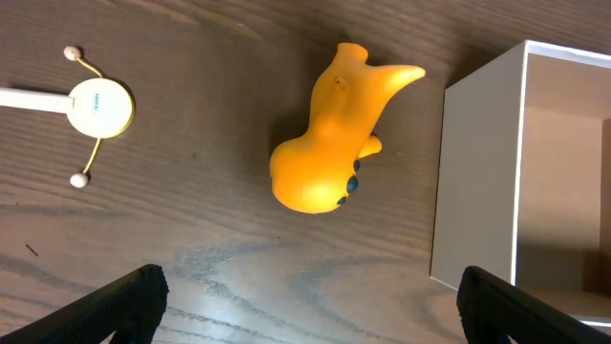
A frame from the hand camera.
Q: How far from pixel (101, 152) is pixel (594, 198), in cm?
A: I'd say 48.1 cm.
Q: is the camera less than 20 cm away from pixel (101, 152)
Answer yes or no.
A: No.
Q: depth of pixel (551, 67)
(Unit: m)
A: Approximately 0.234 m.
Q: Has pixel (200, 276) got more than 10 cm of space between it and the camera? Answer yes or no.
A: Yes.
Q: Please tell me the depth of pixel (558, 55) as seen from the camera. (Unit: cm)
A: About 21.9 cm.
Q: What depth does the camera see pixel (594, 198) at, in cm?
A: Around 32.0 cm.
